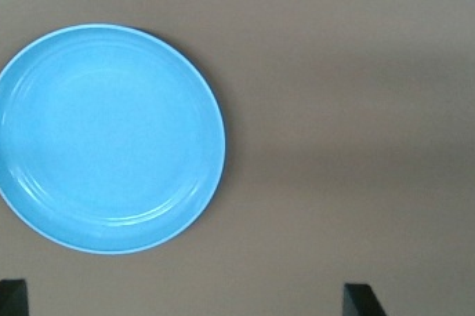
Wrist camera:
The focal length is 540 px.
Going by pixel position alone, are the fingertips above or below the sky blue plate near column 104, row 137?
In the camera image, the fingertips are below the sky blue plate near column 104, row 137.
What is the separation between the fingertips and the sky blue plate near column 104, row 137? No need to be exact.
The gap between the jaw tips and the sky blue plate near column 104, row 137 is about 312 mm.
